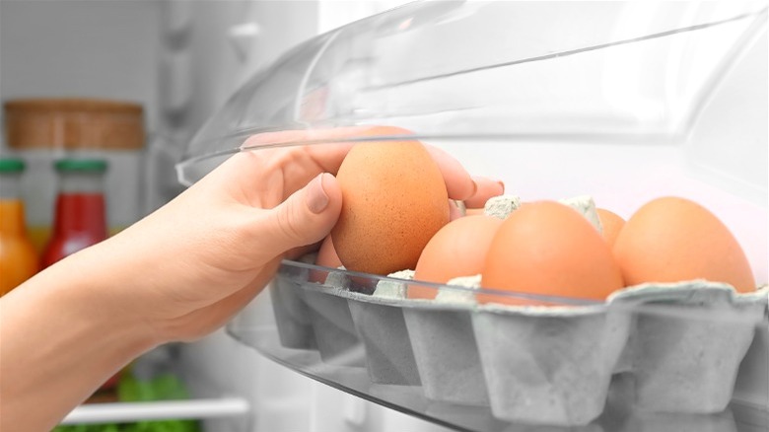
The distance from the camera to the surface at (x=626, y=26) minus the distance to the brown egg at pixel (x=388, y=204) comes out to -0.084 m.
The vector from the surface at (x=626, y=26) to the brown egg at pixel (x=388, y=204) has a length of 0.137 m.
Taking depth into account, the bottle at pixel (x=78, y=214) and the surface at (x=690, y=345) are 0.999 m apart.
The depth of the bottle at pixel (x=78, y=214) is 1.384 m.
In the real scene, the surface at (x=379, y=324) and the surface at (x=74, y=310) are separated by 0.276 m, point to point.
